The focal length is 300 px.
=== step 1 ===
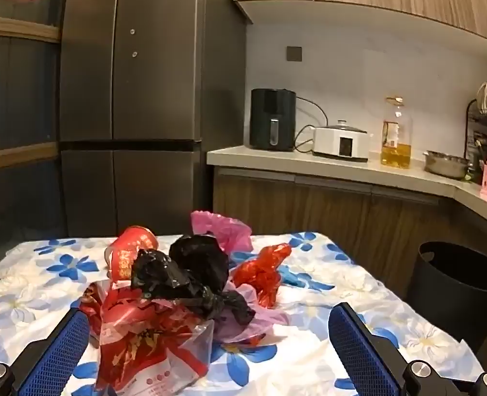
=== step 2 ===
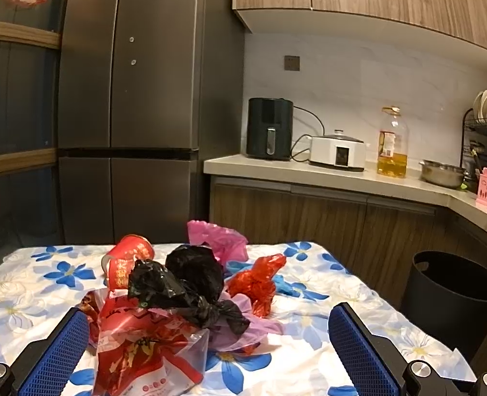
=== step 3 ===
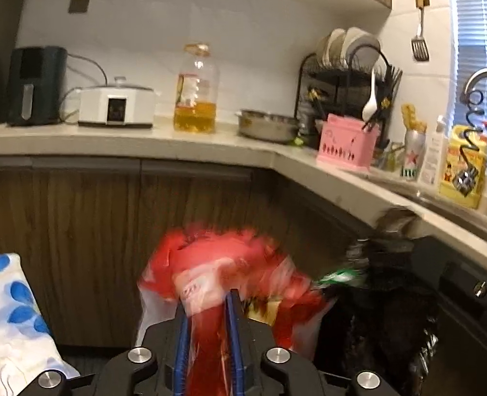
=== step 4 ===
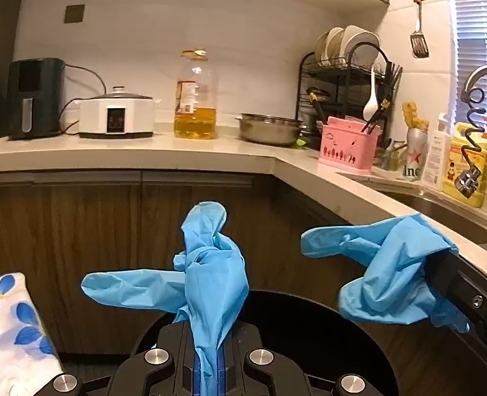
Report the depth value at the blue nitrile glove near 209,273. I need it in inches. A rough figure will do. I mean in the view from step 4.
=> It's about 4 inches away.
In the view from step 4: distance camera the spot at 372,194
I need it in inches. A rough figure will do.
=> It's roughly 19 inches from the lens.
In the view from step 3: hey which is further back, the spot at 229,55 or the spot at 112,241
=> The spot at 229,55, by depth.
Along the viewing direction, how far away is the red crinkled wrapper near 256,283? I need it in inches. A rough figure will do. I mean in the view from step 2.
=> Approximately 15 inches.
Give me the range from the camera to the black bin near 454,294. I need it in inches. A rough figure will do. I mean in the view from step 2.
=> Around 14 inches.
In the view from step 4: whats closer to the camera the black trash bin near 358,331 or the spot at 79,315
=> The black trash bin near 358,331 is nearer.
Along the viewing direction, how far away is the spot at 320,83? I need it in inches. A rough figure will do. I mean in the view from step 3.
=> Estimated at 52 inches.
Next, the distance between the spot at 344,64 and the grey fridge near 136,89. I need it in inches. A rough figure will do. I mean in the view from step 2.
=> Roughly 44 inches in a straight line.
